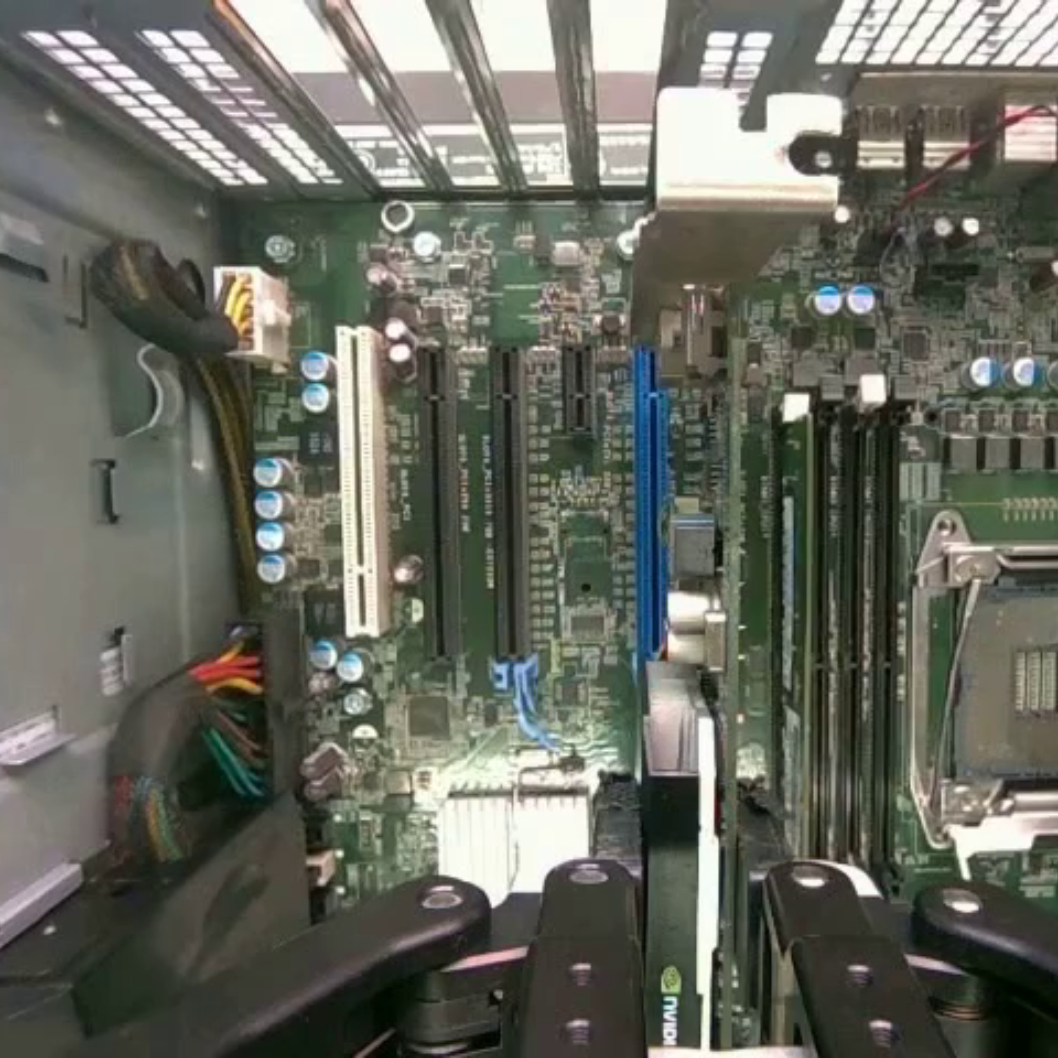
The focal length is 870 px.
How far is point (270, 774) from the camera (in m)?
0.234
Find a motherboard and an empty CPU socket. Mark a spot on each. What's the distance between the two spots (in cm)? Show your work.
Motherboard: pixel (567, 554), depth ≈ 25.6 cm
Empty CPU socket: pixel (1034, 686), depth ≈ 26.2 cm
Difference in the image plane ≈ 14.6 cm
Depth difference = 26.2 − 25.6 = 0.6 cm
Total distance = √(difference in the image plane² + depth difference²) = √(14.6² + 0.6²) = 14.6 cm
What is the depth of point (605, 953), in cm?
8.7
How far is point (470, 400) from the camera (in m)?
0.252
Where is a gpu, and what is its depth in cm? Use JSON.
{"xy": [682, 871], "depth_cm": 12.8}
